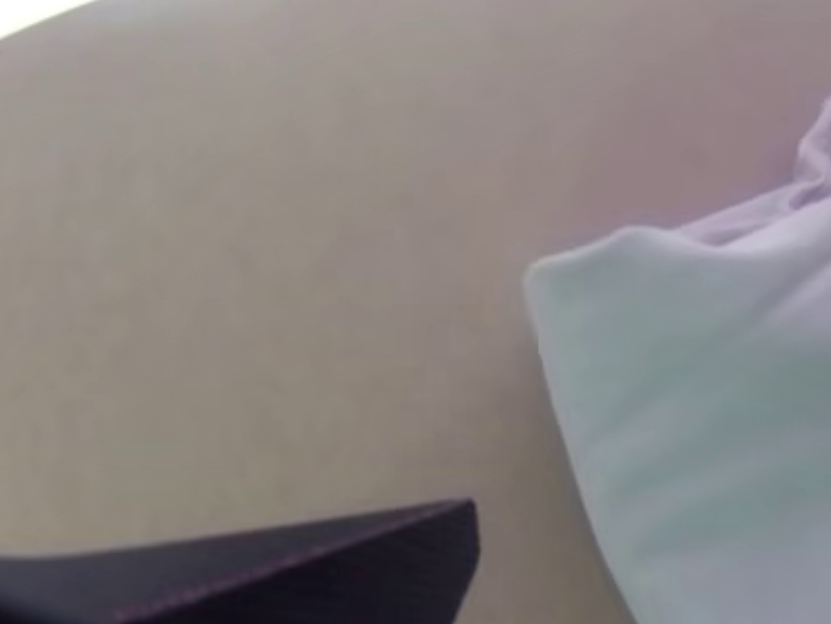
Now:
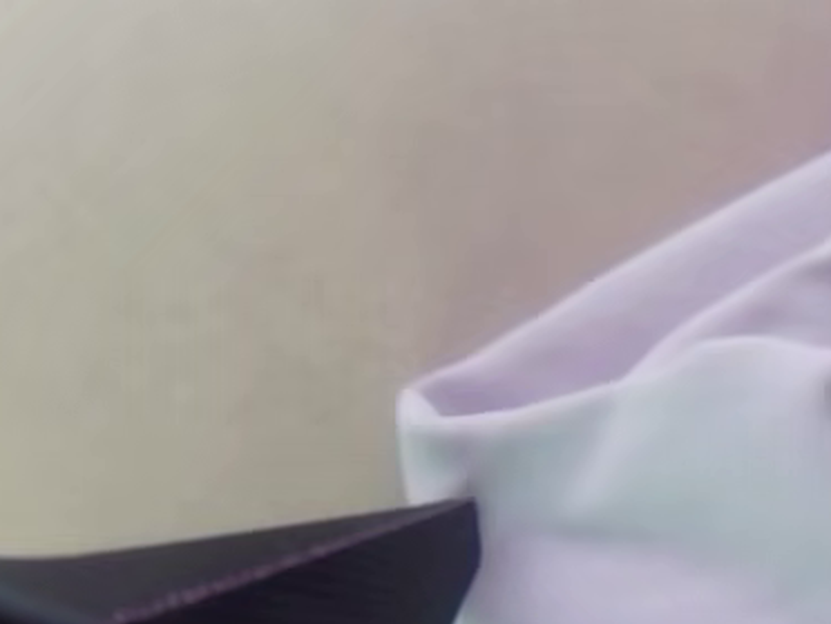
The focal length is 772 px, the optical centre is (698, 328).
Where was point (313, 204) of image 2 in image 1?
[472, 196]
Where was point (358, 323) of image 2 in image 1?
[498, 261]
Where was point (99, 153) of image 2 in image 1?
[329, 149]
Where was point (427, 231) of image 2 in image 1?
[538, 217]
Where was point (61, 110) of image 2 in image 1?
[298, 119]
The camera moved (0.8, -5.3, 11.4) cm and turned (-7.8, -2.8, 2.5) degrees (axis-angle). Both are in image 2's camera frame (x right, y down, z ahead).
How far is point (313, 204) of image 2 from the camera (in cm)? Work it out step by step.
In image 1: (472, 196)
Lens distortion: too large to triangulate
Depth ~ 13.8 cm
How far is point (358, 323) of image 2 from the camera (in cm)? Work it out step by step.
In image 1: (498, 261)
Lens distortion: too large to triangulate
Depth ~ 13.5 cm
